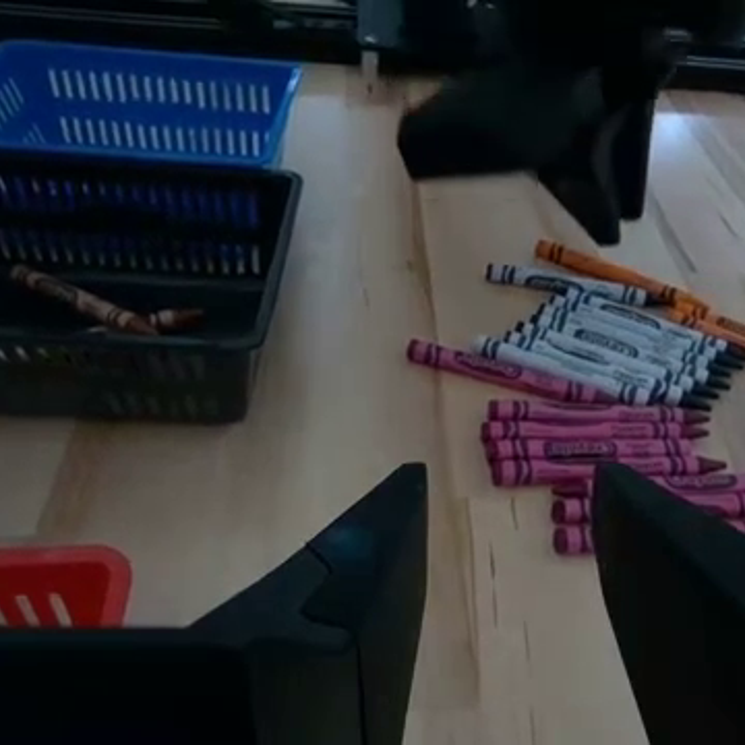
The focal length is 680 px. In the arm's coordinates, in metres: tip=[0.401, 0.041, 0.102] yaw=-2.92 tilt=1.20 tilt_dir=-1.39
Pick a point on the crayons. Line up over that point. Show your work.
Crayons: pixel (626, 373)
Going straight down, the gripper lands at: (440, 741)
Offset right in the image ≈ 0.075 m
Offset up in the image ≈ 0.143 m
Image right, in the arm's axes = (cos(yaw), sin(yaw)) = (cos(-2.92), sin(-2.92)) = (-0.976, -0.220)
Image up, in the arm's axes = (-sin(yaw), cos(yaw)) = (0.220, -0.976)
Move = offset right × image right + offset up × image up = 0.075 × (-0.976, -0.220) + 0.143 × (0.220, -0.976) = (-0.042, -0.156) m
Goal = tip + move = (0.401, 0.041) + (-0.042, -0.156) = (0.359, -0.115) m
Length of the move = √((-0.042)² + (-0.156)²) = 0.162 m
Lined up before the move (within 0.02 m)? 0.162 ≥ 0.02, so no
